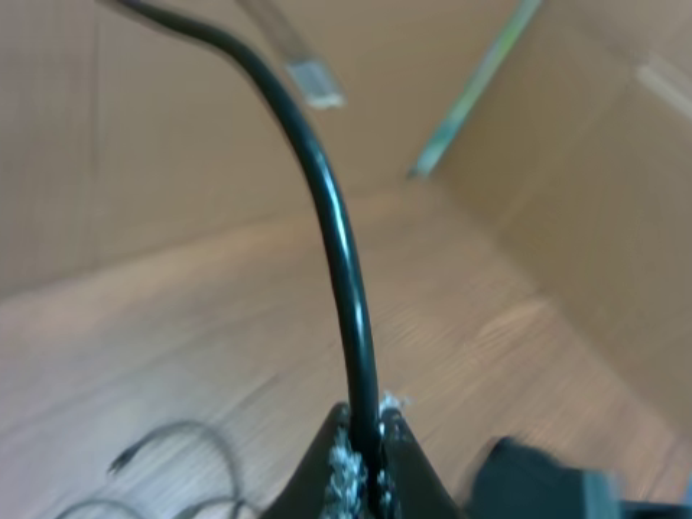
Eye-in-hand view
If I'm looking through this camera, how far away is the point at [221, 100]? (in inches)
The camera is 22.8 inches from the point at [221, 100].
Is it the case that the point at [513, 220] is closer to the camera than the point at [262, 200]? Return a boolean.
false
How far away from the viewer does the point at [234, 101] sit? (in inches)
Maybe 23.4 inches.
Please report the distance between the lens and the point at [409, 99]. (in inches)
Roughly 32.9 inches.
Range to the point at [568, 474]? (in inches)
8.5 inches from the camera.
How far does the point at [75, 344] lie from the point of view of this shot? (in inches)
The depth is 23.2 inches.
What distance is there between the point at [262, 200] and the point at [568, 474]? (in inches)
Roughly 26.0 inches.
